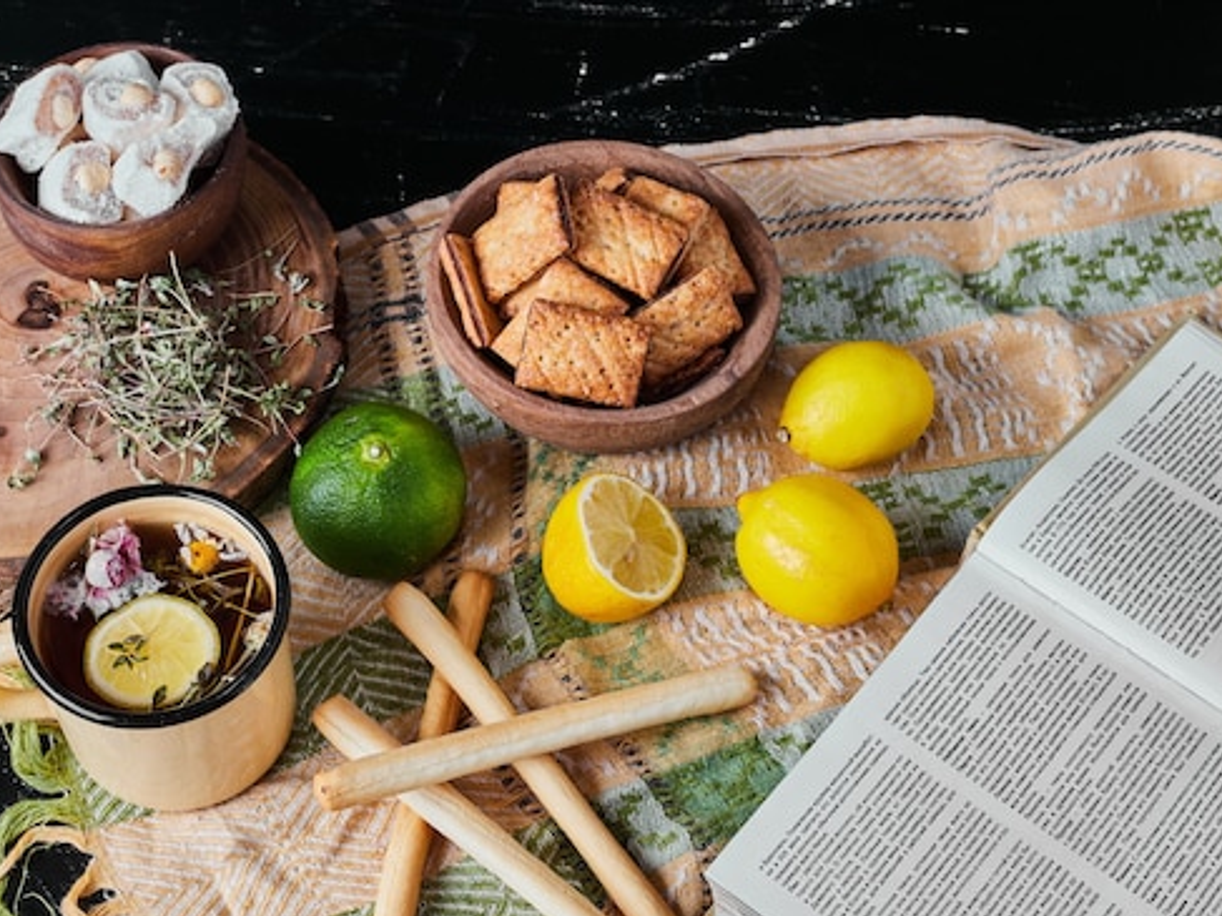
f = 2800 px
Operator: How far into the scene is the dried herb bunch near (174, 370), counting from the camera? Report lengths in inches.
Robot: Approx. 37.3in.
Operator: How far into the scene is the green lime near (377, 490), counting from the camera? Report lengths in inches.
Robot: Approx. 35.5in.
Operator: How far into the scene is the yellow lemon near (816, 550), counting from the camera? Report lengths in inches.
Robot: Approx. 35.4in.
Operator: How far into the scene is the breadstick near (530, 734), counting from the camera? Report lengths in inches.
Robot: Approx. 35.0in.
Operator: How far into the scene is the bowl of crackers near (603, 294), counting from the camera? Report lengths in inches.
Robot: Approx. 36.6in.
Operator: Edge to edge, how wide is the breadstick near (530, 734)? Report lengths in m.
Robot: Approx. 0.014m.
